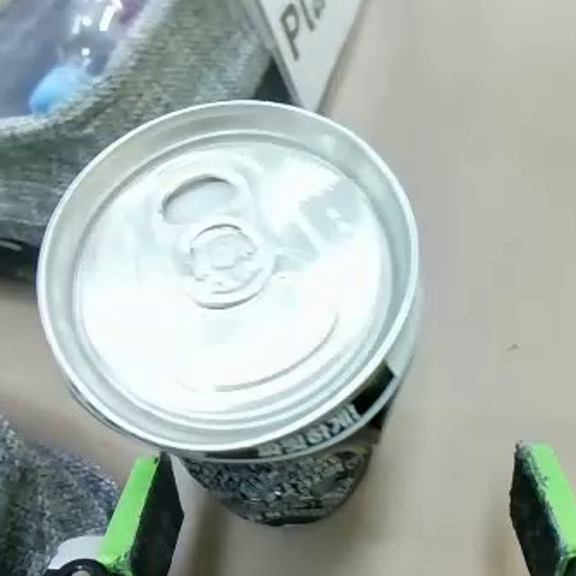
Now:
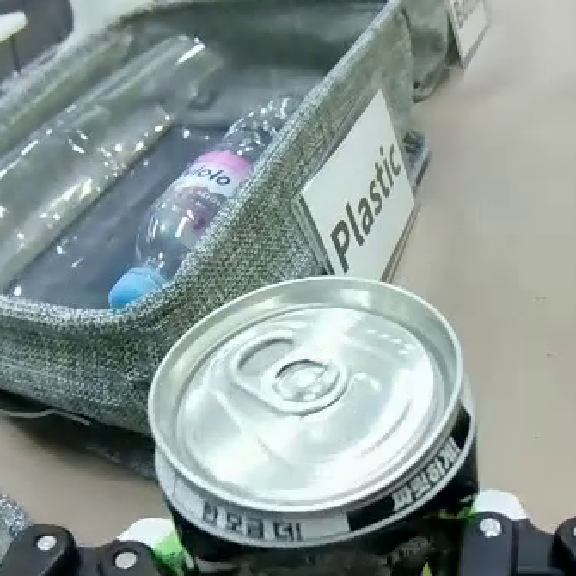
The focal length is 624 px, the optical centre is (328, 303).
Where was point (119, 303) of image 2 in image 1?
[42, 107]
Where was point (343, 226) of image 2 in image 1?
[292, 9]
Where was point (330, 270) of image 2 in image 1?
[280, 59]
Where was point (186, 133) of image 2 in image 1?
out of view
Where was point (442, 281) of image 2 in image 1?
[397, 70]
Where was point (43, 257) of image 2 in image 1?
out of view
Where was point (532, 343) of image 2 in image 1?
[496, 139]
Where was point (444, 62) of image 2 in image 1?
out of view
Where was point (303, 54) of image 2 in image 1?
out of view
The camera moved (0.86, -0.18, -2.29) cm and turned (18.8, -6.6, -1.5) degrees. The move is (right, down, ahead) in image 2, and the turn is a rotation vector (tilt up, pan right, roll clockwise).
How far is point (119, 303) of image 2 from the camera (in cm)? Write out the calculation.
Match in image 1: (42, 107)
Lens distortion: too large to triangulate
Depth by eye ≈ 26.3 cm
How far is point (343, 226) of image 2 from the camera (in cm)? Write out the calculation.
Match in image 1: (292, 9)
Lens distortion: too large to triangulate
Depth by eye ≈ 27.2 cm
